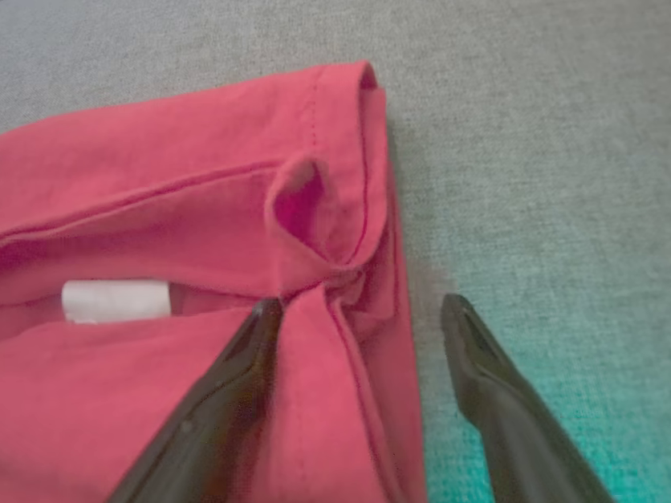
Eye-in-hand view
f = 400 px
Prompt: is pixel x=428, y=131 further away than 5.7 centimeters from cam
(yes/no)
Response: yes

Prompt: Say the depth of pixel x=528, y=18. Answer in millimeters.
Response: It's roughly 142 millimeters from the lens.

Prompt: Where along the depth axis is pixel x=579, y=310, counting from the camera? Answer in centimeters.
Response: Depth: 9.3 centimeters.

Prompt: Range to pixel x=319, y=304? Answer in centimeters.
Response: Pixel x=319, y=304 sits about 9.3 centimeters away.

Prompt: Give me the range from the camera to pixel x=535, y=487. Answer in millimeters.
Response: Its depth is about 57 millimeters.

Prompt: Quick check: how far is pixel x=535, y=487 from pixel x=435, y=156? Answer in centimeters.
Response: Looks like 9.1 centimeters.

